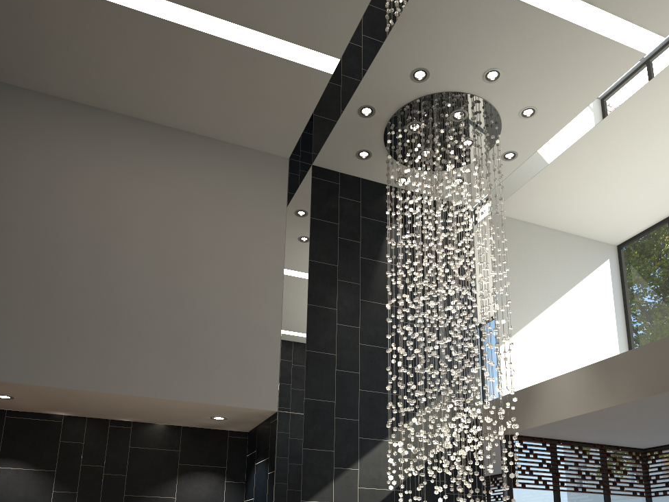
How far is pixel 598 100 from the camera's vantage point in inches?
264

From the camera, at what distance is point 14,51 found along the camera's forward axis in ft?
20.6

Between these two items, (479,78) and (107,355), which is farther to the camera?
(479,78)

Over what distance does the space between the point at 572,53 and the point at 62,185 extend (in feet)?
16.9

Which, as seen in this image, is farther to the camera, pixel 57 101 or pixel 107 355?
pixel 57 101

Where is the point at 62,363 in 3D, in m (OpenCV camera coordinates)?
(-2.60, 1.05, 5.55)

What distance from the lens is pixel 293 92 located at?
6694 millimetres

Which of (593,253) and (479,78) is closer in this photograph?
(479,78)

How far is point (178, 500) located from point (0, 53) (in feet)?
16.2

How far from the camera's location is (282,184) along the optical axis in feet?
24.4

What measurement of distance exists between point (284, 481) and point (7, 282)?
332cm

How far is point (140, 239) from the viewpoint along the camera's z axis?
21.1ft

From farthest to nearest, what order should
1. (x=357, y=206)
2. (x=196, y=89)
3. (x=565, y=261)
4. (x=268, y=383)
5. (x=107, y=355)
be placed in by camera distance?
1. (x=565, y=261)
2. (x=357, y=206)
3. (x=196, y=89)
4. (x=268, y=383)
5. (x=107, y=355)

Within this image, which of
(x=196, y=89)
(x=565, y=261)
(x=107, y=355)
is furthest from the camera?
(x=565, y=261)

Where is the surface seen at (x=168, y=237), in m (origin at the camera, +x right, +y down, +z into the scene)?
(-1.78, -0.13, 6.56)

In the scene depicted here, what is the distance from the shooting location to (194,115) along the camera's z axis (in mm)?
7009

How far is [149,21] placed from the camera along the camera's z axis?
5.97 m

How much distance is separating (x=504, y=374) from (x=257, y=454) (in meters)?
3.31

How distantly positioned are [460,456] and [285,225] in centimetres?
344

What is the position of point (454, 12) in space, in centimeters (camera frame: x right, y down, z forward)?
(105, -201, 584)

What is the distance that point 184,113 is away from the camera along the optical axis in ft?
22.9

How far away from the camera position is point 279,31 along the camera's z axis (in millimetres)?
6041

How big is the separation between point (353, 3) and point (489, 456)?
4.12 m
